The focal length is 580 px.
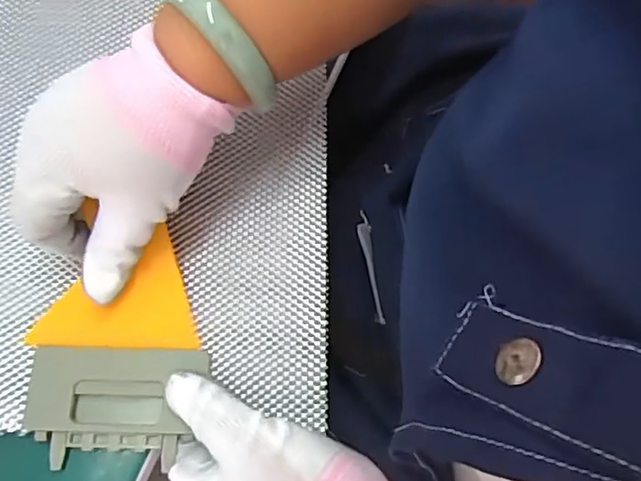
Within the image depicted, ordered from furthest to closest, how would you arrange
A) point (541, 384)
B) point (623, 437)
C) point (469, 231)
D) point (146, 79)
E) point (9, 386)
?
point (9, 386) > point (146, 79) > point (469, 231) > point (541, 384) > point (623, 437)

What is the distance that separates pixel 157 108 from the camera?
0.810 feet

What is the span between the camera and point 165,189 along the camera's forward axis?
0.856ft

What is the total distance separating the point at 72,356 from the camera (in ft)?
0.924

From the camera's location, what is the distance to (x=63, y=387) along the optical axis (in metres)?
0.277

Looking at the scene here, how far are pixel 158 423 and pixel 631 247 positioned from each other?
21.7 centimetres

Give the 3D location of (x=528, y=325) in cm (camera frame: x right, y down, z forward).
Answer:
(6.1, 2.5, 17.2)

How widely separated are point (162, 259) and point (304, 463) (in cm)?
12.5

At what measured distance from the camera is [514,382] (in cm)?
16.5

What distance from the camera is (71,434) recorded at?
0.892ft

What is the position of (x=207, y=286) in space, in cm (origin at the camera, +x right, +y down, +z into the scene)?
(-5.9, 2.4, 30.3)

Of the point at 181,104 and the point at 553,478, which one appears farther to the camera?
the point at 181,104

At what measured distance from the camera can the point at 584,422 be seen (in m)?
0.146

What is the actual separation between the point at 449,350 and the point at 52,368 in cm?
19.7

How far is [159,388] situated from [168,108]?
0.133 meters

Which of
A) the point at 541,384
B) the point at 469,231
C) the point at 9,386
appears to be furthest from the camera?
the point at 9,386

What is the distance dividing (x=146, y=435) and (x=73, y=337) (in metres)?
0.060

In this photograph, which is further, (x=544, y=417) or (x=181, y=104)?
(x=181, y=104)

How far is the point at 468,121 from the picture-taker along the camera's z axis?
0.827 ft

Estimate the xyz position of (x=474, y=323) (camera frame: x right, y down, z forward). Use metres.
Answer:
(0.048, 0.026, 0.184)

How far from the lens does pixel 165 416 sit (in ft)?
0.909

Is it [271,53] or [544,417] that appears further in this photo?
[271,53]

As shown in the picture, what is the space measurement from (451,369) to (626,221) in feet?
0.213
